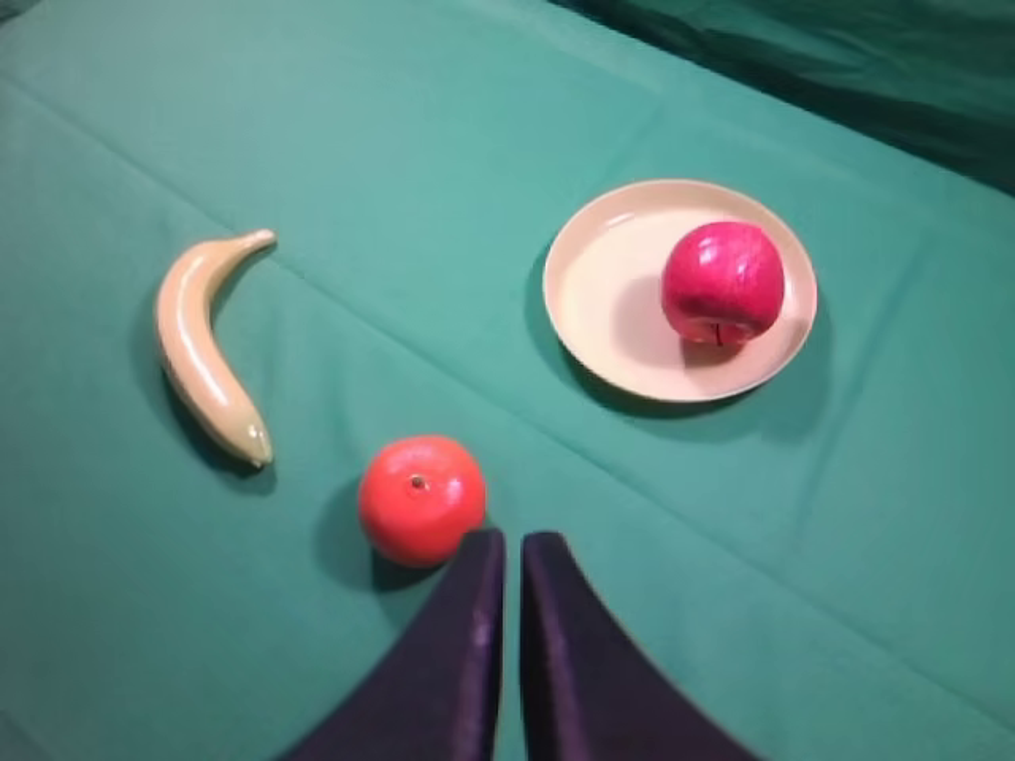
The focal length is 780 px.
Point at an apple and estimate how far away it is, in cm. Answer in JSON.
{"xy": [723, 281], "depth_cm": 43.9}
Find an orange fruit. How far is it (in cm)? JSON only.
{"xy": [419, 498], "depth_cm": 40.5}
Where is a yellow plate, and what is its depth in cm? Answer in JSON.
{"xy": [611, 302], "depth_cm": 53.3}
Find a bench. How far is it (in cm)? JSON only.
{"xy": [825, 555], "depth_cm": 44.8}
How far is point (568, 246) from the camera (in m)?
0.548
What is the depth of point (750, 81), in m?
0.640
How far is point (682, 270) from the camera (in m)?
0.455
